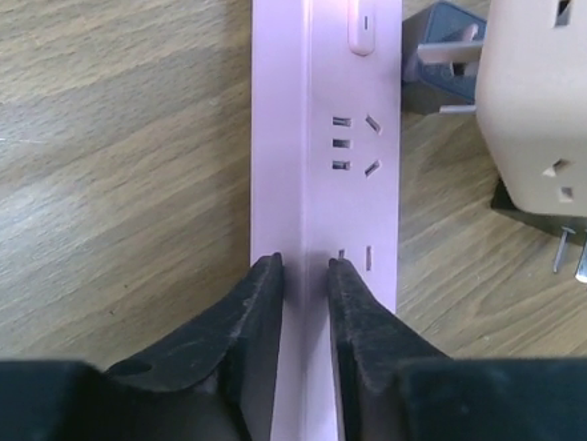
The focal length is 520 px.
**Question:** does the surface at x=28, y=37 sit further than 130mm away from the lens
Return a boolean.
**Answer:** True

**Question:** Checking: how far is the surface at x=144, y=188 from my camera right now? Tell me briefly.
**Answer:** I'd estimate 169mm.

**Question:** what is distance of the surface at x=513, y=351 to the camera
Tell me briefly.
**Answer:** 219mm.

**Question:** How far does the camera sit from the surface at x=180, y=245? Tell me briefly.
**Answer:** About 174mm.

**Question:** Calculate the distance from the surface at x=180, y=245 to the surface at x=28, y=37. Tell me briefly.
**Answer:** ~77mm

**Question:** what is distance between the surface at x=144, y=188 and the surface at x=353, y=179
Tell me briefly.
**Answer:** About 67mm, straight-line.

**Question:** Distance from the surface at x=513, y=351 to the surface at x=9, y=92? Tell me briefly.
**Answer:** Roughly 210mm.

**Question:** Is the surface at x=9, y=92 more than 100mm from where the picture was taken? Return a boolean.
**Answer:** True

